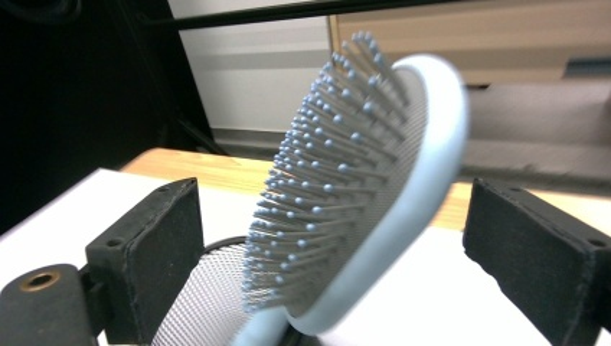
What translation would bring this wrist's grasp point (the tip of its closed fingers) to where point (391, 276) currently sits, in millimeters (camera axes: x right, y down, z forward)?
(64, 81, 152)

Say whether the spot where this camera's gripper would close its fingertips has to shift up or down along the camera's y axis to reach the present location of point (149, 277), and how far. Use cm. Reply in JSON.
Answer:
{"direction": "down", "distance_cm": 1.7}

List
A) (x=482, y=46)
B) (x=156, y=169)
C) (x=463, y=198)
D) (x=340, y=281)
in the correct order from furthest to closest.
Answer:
(x=482, y=46), (x=156, y=169), (x=463, y=198), (x=340, y=281)

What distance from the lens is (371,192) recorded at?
0.245ft

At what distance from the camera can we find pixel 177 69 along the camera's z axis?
4.421 feet

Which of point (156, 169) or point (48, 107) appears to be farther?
point (48, 107)

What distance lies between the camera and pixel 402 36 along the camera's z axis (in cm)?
117.5

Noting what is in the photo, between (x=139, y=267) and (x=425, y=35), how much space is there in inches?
50.88

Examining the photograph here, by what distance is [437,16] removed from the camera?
1.088m

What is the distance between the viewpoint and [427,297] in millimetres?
244

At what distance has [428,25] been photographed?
3.662 feet

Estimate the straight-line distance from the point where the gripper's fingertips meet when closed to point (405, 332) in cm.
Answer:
17.0

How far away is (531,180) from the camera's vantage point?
1.208 metres

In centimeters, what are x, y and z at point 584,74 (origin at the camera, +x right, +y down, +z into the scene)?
(91.4, -32.2, 101.9)

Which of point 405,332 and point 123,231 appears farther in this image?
point 405,332

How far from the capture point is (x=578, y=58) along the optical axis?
1000mm

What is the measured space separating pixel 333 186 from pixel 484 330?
210mm

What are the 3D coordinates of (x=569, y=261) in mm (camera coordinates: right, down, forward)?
(54, 18, 63)

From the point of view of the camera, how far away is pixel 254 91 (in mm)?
1532

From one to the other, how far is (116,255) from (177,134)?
1554mm

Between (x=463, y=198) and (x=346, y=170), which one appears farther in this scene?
(x=463, y=198)

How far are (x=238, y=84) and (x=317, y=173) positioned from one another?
1549 mm

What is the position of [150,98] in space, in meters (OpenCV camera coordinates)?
(-0.690, -0.330, 1.395)

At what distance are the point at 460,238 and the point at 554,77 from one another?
112.5 cm

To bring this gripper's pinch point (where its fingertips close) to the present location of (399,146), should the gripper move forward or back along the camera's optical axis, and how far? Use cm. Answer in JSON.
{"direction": "back", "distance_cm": 2.5}

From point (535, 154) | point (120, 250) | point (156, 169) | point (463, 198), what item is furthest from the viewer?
point (535, 154)

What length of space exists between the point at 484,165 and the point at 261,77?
105.5 cm
